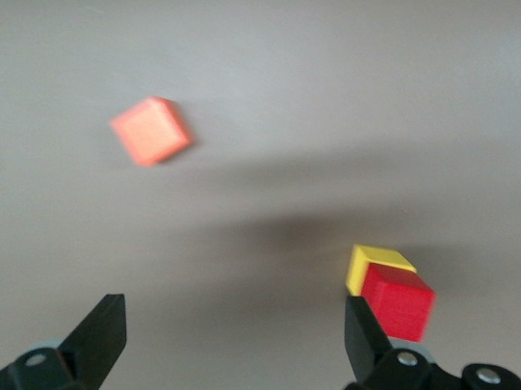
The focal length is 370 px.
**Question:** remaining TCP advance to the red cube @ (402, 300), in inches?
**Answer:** about 6.0 in

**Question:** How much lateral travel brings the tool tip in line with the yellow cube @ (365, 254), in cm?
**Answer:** right by 11.8 cm

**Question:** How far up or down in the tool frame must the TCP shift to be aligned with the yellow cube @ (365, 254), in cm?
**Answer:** down by 5.1 cm

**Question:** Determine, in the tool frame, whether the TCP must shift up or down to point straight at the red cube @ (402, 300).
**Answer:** down

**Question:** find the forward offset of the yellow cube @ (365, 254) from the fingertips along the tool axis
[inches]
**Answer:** about 8.5 in

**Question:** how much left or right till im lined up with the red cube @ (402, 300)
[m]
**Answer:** right by 0.133 m

